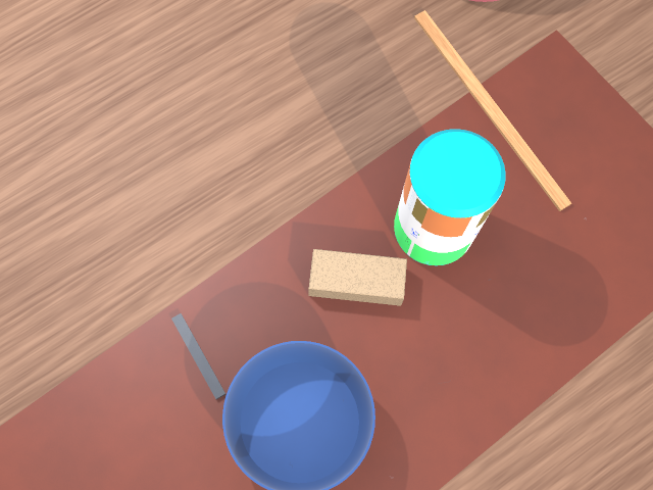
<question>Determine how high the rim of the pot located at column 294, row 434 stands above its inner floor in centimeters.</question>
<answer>roughly 4 cm</answer>
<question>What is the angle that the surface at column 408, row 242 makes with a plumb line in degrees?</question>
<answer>roughly 0°</answer>
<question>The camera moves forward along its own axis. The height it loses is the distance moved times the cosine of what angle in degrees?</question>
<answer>roughly 18°</answer>
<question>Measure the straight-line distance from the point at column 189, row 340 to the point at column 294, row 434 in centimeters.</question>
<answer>roughly 11 cm</answer>
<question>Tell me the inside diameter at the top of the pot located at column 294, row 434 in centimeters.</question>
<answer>roughly 11 cm</answer>
